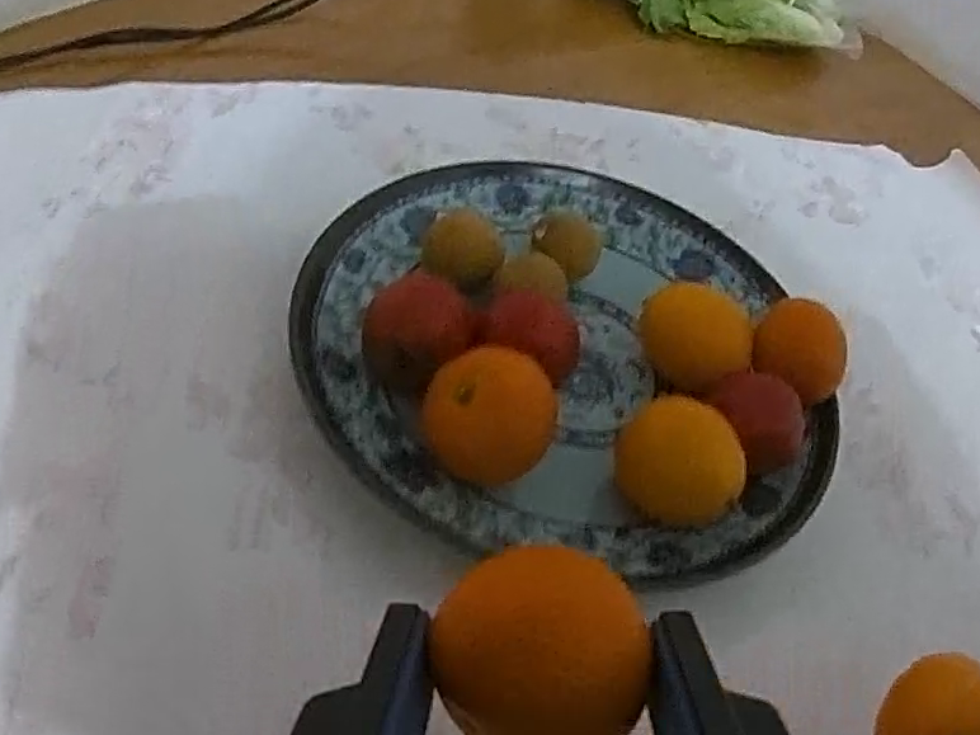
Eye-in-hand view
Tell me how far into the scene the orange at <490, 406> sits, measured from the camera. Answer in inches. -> 7.5 inches
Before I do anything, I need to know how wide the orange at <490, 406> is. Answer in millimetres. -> 35 millimetres
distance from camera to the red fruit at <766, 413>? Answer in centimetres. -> 21.6 centimetres
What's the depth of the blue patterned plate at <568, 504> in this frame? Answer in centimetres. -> 21.4 centimetres
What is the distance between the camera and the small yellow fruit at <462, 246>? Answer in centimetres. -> 24.0 centimetres
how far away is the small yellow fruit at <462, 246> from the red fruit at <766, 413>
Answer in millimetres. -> 106 millimetres
